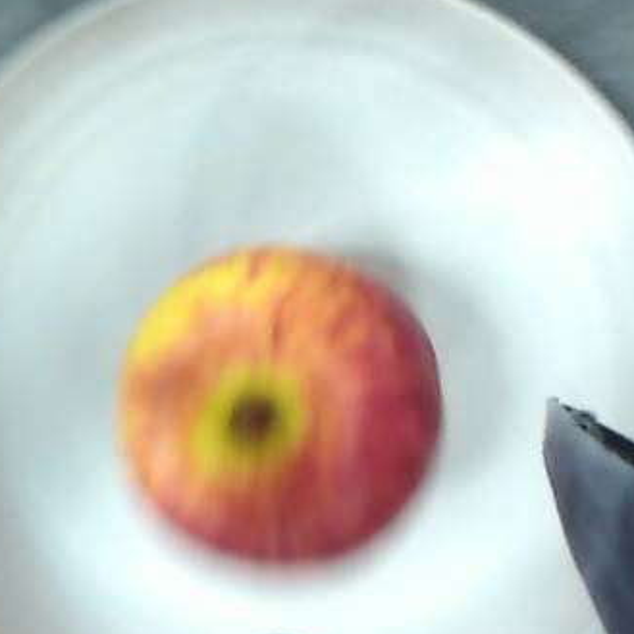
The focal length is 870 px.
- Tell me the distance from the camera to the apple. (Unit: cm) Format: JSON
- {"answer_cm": 16.6}
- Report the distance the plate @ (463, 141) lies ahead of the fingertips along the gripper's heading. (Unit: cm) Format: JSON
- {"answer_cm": 10.5}
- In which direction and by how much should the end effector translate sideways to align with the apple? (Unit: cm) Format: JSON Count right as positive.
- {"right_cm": 0.3}
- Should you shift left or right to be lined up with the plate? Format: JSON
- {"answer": "right"}
